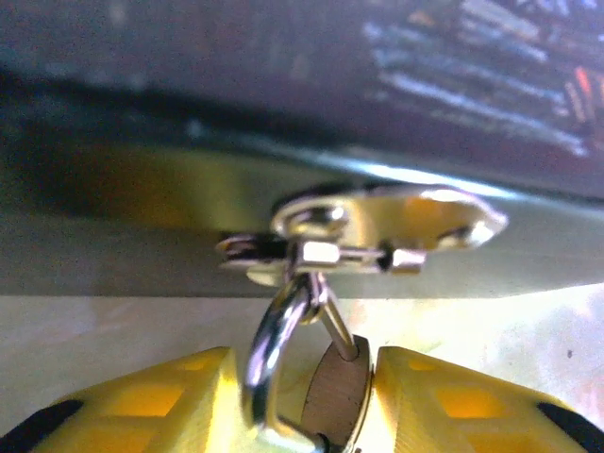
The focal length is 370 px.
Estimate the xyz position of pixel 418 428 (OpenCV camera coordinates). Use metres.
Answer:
(0.021, 0.037, 0.066)

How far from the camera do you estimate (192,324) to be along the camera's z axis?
9.7 cm

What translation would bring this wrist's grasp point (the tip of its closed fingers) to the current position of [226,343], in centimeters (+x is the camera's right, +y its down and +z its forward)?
(-2.1, 0.1, 0.4)

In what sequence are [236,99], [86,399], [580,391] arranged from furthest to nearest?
1. [580,391]
2. [86,399]
3. [236,99]

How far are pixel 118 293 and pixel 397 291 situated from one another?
73mm

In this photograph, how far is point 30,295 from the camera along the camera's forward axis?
83 millimetres

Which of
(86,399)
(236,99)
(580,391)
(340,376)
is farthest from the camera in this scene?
(580,391)

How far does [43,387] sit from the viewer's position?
0.080 m

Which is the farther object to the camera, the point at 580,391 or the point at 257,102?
the point at 580,391

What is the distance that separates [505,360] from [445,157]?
137 mm

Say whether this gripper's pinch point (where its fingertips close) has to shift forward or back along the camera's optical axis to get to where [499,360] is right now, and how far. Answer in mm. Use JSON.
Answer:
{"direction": "forward", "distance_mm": 41}

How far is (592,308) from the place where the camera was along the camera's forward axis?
0.169 metres

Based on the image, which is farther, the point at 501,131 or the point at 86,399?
the point at 86,399

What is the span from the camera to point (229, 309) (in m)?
0.102

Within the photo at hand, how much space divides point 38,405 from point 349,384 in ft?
0.230

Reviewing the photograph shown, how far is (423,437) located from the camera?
6.4cm

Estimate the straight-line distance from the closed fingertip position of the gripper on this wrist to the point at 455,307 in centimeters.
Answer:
6.8

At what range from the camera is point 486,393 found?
2.74 inches

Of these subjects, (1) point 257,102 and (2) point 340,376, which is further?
(2) point 340,376

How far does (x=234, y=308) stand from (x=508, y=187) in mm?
83

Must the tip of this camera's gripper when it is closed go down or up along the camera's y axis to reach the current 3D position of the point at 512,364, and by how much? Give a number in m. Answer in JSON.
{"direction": "down", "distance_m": 0.023}

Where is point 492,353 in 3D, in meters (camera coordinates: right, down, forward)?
(0.070, 0.047, 0.136)

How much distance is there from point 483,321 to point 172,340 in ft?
0.365

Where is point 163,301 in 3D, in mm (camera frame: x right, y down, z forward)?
(-36, 19, 95)

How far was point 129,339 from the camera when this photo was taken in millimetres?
90

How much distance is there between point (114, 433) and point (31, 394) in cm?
3.5

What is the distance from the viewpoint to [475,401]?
71mm
